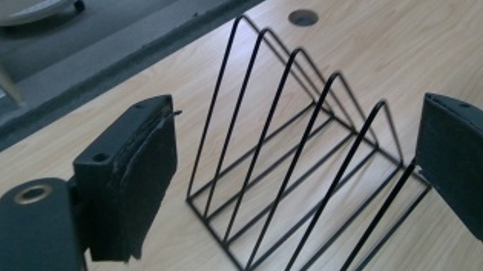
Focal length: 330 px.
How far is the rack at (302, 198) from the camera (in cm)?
35.3
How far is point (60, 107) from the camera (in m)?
1.279
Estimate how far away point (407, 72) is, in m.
0.439
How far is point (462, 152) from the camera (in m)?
0.079
